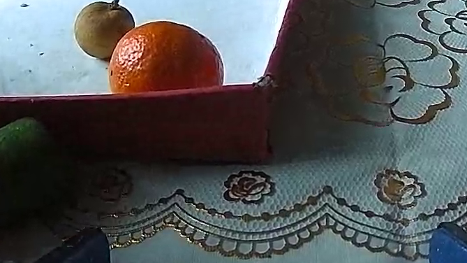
<question>Held up as a printed transparency and seen from its reverse side, which side of the orange near <167, 59> would the green fruit near <7, 159> be on, right or left?</question>
<answer>right</answer>
<question>If the green fruit near <7, 159> stays put and the orange near <167, 59> is nudged sideways toward it, is the orange near <167, 59> nudged right or left?</question>
<answer>left</answer>
<question>Viewing this photo on a small screen that starts at the top and scrolls down, which of the orange near <167, 59> or the green fruit near <7, 159> comes into view first?</question>
<answer>the orange</answer>
<question>Would a gripper nudging the brown longan straight to the image's vertical midline push it left or right?</question>
<answer>right</answer>
<question>If a crop mistakenly cut the brown longan out of the photo, which half was removed, left or right?</question>
<answer>left</answer>
